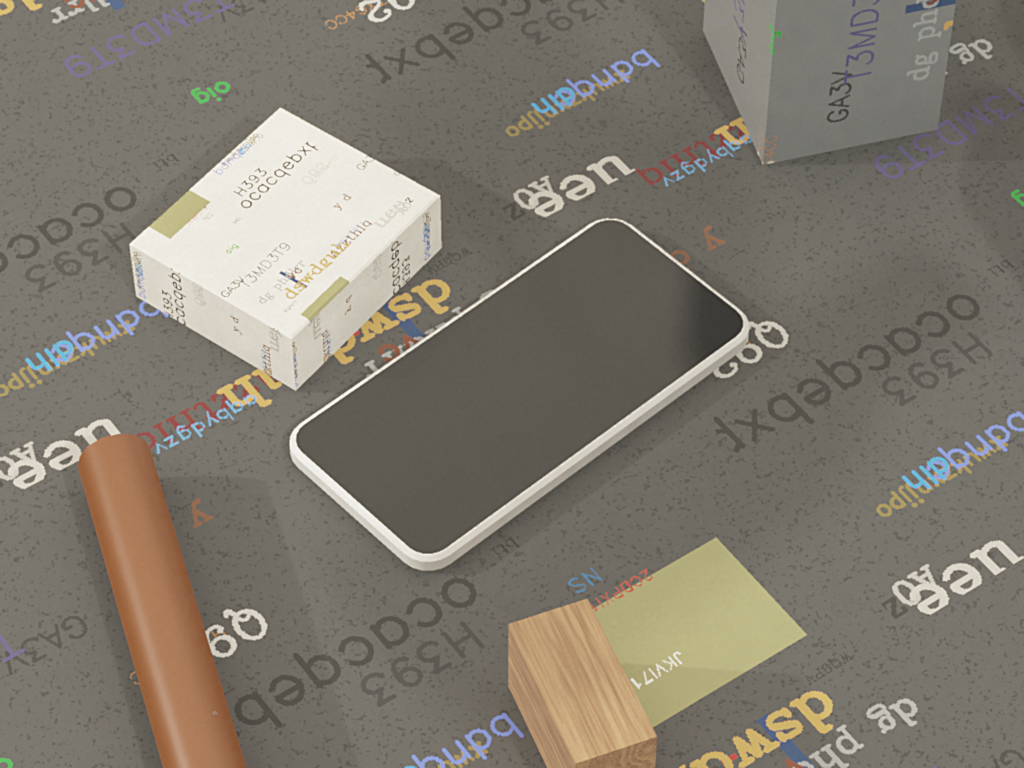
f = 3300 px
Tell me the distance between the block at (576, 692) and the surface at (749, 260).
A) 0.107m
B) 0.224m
B
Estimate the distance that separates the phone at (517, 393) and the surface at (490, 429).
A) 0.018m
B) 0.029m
A
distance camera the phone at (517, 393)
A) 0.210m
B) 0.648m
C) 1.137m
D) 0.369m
C
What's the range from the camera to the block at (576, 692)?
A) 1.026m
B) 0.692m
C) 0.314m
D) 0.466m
A
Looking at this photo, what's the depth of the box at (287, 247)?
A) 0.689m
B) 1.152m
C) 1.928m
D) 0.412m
B
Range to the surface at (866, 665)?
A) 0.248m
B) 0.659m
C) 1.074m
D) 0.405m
C
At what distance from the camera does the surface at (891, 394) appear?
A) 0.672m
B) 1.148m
B
